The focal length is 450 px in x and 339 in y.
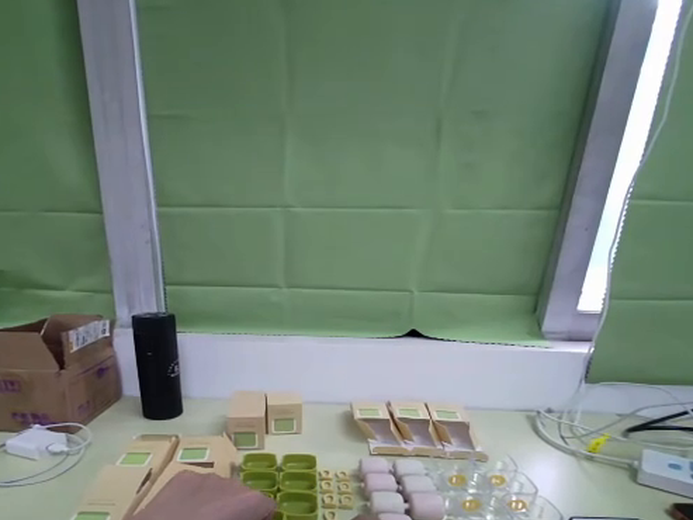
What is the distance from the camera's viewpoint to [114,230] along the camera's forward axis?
77.9cm

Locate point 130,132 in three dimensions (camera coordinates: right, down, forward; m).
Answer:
(-0.351, -0.269, 0.759)

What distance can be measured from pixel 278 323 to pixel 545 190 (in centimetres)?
54.0

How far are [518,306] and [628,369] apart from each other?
0.714 feet

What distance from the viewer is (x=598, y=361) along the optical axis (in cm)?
77.2

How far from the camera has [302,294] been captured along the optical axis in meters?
0.855

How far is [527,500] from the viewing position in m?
0.465

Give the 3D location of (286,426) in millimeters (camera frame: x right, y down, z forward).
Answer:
(-86, 324, 613)

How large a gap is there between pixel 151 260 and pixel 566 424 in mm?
786

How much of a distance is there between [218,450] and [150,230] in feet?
1.722

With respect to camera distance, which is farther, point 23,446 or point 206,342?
point 206,342

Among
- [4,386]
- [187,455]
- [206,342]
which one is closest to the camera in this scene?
[187,455]

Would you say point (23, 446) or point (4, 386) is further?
point (4, 386)

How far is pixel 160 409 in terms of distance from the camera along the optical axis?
64.9 cm

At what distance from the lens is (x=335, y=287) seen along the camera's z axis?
0.858 metres

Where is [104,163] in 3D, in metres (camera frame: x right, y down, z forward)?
(-0.406, -0.212, 0.767)

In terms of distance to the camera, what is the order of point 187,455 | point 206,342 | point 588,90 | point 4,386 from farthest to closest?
point 588,90
point 206,342
point 4,386
point 187,455

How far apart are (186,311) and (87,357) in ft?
0.787

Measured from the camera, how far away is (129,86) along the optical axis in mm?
755

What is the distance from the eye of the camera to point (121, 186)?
76.9 cm

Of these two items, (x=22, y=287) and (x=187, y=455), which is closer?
(x=187, y=455)

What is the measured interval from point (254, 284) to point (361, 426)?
15.89 inches

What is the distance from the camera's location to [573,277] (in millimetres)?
843
